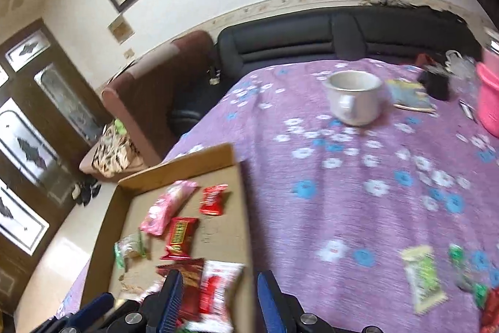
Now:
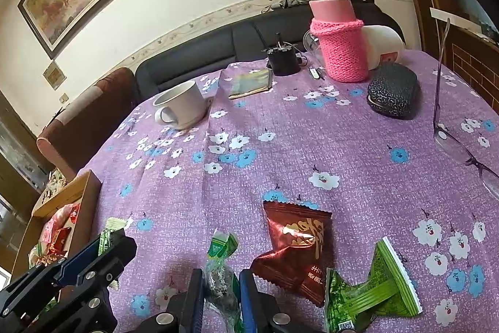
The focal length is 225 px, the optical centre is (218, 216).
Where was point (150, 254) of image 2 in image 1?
[380, 301]
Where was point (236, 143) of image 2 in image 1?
[441, 180]
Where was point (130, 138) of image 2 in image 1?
[266, 112]
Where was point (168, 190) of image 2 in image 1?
[380, 214]
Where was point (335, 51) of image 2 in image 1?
[496, 107]
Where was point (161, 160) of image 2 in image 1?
[351, 163]
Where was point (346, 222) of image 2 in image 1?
out of view
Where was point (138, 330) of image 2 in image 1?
on the gripper
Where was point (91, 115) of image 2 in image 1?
[166, 72]
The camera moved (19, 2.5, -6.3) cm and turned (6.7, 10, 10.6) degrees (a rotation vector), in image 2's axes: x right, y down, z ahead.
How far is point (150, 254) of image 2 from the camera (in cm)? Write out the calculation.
Same point in image 1: (380, 301)
Lens distortion: too large to triangulate
Depth by eye ≈ 21.9 cm
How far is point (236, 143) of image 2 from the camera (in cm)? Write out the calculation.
Same point in image 1: (441, 180)
Lens distortion: too large to triangulate
Depth by eye ≈ 26.8 cm
